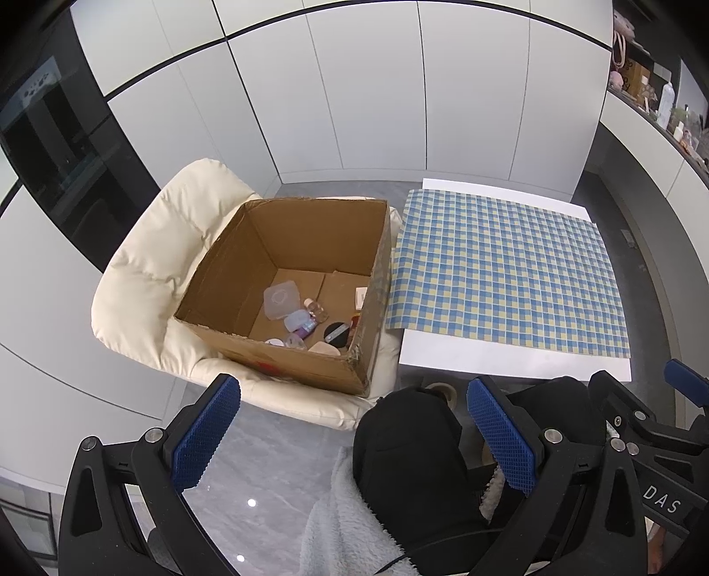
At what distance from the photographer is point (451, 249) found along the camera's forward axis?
57.6cm

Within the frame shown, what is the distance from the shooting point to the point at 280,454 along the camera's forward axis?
820mm

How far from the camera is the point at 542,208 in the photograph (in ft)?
1.984

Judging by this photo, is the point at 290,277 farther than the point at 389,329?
Yes

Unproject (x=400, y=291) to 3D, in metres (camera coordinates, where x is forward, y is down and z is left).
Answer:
(0.541, -0.017, -0.096)

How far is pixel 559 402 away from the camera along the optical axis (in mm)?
290

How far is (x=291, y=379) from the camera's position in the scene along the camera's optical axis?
0.500m

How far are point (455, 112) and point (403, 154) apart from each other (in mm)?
381

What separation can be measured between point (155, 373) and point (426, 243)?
1056 millimetres

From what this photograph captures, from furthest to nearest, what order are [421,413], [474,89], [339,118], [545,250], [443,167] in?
1. [443,167]
2. [339,118]
3. [474,89]
4. [545,250]
5. [421,413]

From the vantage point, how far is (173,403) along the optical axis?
921 millimetres

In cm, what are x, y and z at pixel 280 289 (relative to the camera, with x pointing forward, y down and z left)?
(60.2, -2.3, 16.3)

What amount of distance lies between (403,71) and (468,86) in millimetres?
296

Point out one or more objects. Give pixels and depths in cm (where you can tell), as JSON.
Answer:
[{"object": "small pale blue container", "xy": [298, 320], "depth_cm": 56.5}, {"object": "open cardboard box", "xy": [230, 261], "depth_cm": 50.2}, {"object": "white tabletop", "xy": [509, 361], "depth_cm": 43.2}, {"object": "white card", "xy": [361, 297]}, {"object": "round black puff", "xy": [336, 332], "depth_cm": 53.6}, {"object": "cream padded chair", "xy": [146, 274], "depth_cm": 44.3}]

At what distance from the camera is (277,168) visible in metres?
1.512

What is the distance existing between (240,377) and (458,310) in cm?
41.7

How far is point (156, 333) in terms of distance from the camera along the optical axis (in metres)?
0.418

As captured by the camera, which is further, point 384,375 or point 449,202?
point 449,202
